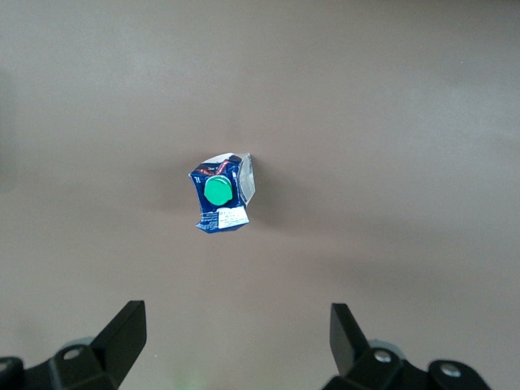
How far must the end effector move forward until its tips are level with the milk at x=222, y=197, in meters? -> 0.206 m
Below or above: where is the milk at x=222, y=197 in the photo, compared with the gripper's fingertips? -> above
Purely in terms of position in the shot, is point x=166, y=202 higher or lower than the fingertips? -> higher
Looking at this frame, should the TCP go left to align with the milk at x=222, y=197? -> yes
